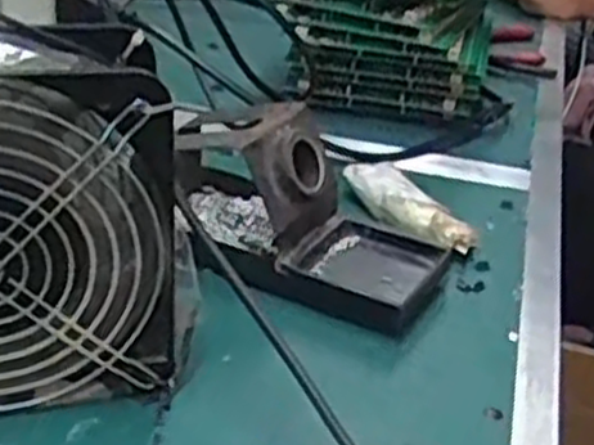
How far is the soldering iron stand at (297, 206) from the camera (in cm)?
52.0
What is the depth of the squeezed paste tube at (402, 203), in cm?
57.7
